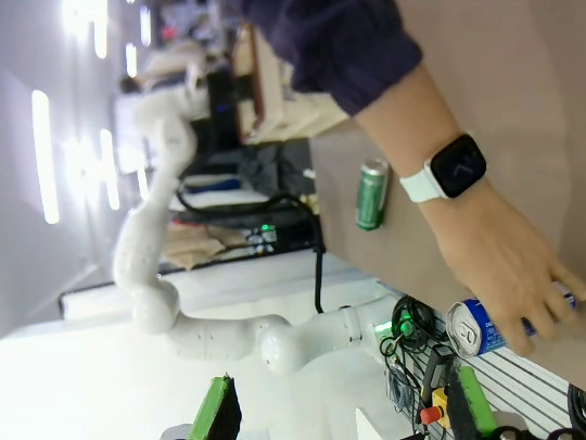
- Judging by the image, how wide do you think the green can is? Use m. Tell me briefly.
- Around 0.052 m across.
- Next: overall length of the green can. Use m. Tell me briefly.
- Roughly 0.135 m at its longest.
